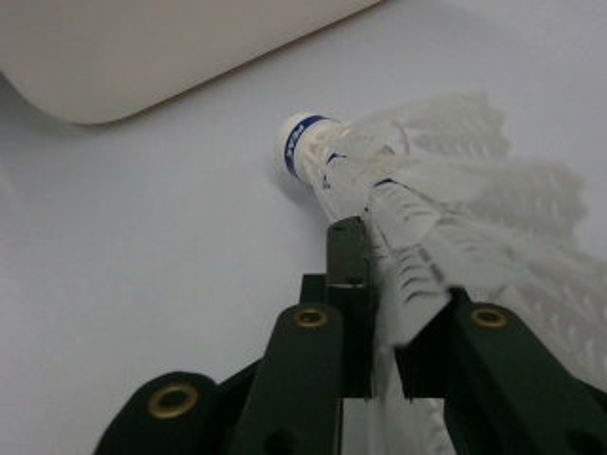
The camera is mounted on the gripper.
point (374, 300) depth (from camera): 82 millimeters.
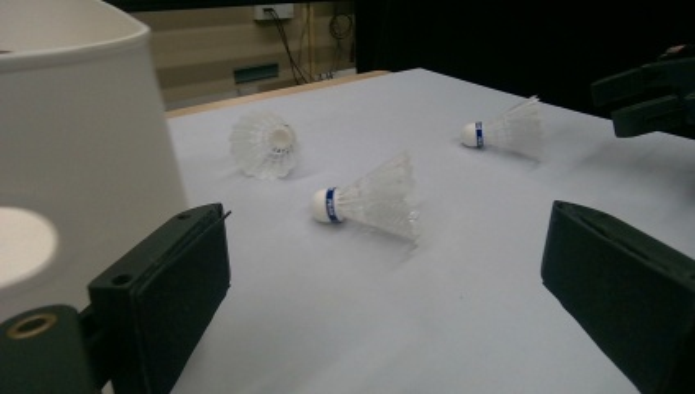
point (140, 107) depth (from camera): 113 millimeters.
